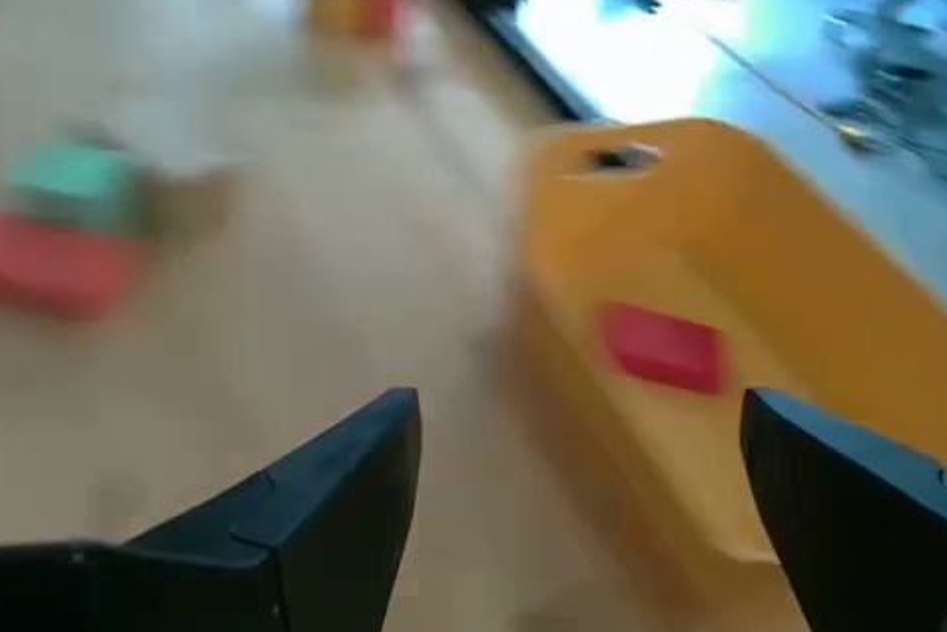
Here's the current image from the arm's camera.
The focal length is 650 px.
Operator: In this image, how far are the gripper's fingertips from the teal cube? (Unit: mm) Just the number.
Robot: 235
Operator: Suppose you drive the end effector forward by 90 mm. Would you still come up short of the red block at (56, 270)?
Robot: yep
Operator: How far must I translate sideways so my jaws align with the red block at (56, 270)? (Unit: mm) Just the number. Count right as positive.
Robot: -183
